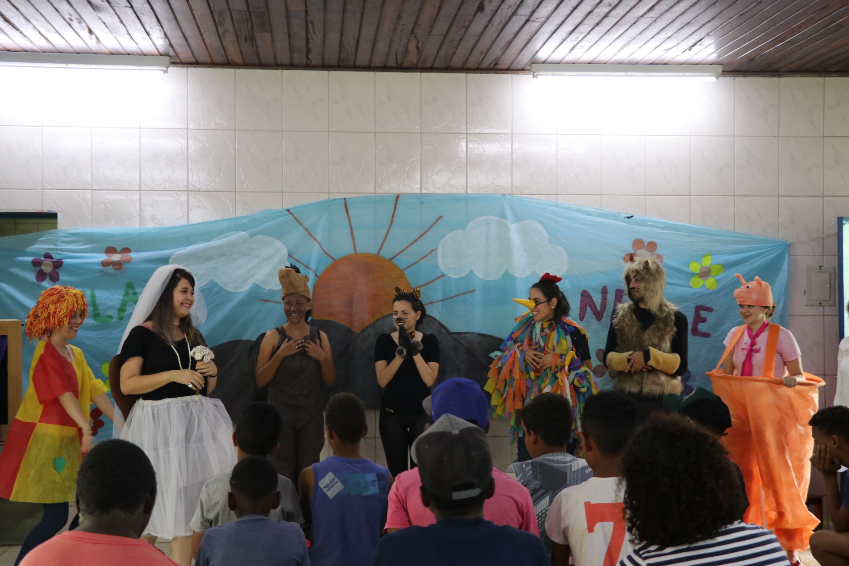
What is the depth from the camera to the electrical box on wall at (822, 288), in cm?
451.6
